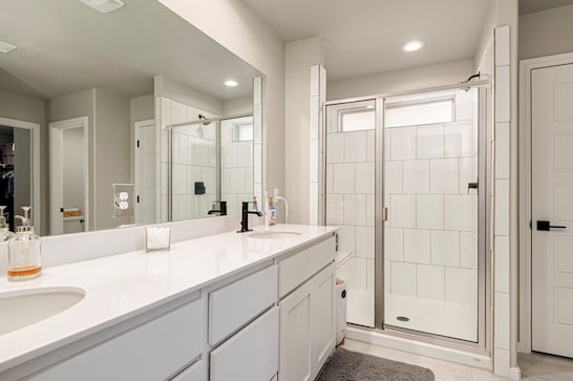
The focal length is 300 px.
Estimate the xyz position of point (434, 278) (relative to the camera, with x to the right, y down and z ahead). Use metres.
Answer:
(1.29, 0.77, 2.63)

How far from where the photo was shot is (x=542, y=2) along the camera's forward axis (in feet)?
6.94

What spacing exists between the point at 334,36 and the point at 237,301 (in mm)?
2308

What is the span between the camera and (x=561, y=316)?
213cm

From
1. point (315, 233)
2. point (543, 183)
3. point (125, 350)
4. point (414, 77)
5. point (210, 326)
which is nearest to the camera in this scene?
point (125, 350)

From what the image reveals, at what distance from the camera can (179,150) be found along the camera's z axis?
5.23 feet

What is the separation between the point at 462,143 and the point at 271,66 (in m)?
1.64

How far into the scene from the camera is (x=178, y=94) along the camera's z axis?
5.27ft

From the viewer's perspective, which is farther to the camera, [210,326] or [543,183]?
[543,183]

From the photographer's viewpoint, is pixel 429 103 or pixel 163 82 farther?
pixel 429 103

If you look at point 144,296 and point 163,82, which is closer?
point 144,296

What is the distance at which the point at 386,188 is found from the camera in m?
2.47

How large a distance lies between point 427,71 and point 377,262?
2.03 meters

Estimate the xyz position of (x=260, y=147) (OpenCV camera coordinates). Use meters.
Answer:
(-0.19, -0.32, 2.26)

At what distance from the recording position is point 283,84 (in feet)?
8.55

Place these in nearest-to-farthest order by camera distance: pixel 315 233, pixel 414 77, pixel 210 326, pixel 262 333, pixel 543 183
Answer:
pixel 210 326, pixel 262 333, pixel 315 233, pixel 543 183, pixel 414 77

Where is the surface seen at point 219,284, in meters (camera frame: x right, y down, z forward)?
(-0.21, 0.30, 0.95)

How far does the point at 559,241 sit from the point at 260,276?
7.39ft

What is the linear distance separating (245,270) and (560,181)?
2.36m

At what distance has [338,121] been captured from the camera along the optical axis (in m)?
2.67

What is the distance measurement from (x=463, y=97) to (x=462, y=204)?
0.85 metres

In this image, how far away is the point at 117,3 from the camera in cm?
126

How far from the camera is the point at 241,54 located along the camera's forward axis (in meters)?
2.05
